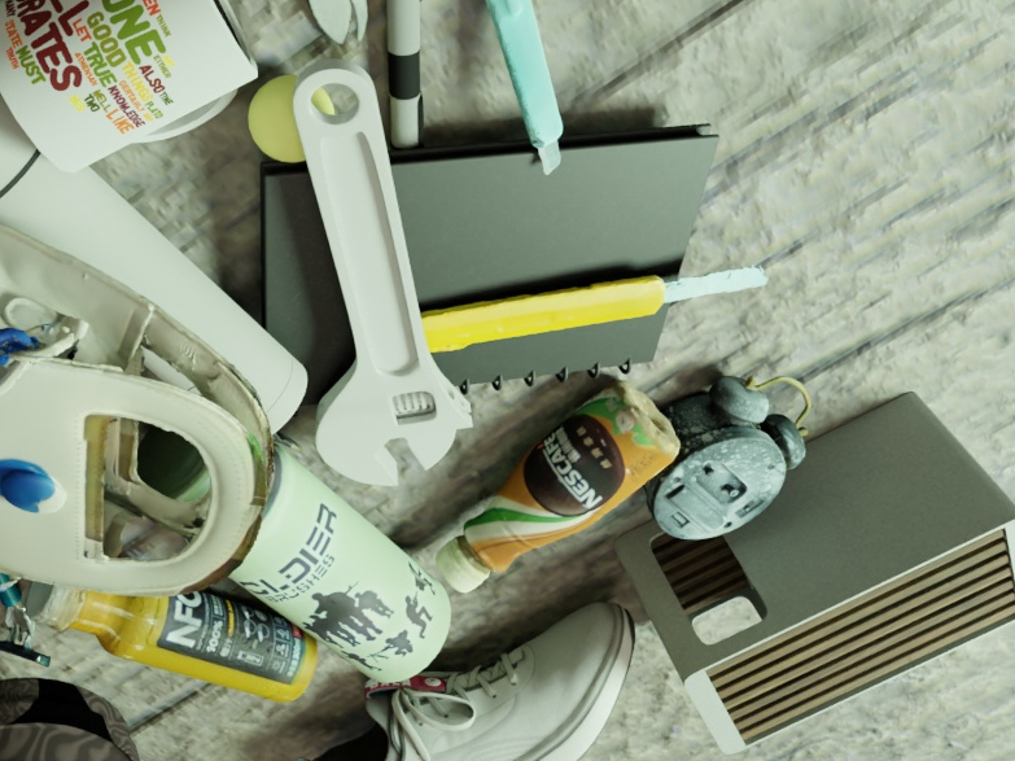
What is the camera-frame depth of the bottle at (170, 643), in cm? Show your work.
Edges: (28, 587), (315, 665)
True size parallel to the image plane ~ 18.4 cm
Size in the image = sqrt((315 - 28)**2 + (665 - 587)**2) = 297 px
Focal length ~ 1190 px
Depth = focal length * true size / size in the image = 1190 * 18.4 / 297 = 73.7 cm
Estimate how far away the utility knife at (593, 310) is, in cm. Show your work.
Edges: (424, 334), (767, 275)
True size parallel to the image plane ~ 18.7 cm
Size in the image = sqrt((767 - 424)**2 + (334 - 275)**2) = 348 px
Depth = focal length * true size / size in the image = 1190 * 18.7 / 348 = 63.9 cm
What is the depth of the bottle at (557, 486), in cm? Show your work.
Edges: (443, 580), (659, 408)
True size parallel to the image plane ~ 17.0 cm
Size in the image = sqrt((659 - 443)**2 + (580 - 408)**2) = 276 px
Depth = focal length * true size / size in the image = 1190 * 17.0 / 276 = 73.3 cm
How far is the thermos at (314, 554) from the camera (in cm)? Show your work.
Edges: (154, 427), (427, 667)
True size parallel to the image plane ~ 21.3 cm
Size in the image = sqrt((427 - 154)**2 + (667 - 427)**2) = 363 px
Depth = focal length * true size / size in the image = 1190 * 21.3 / 363 = 69.8 cm
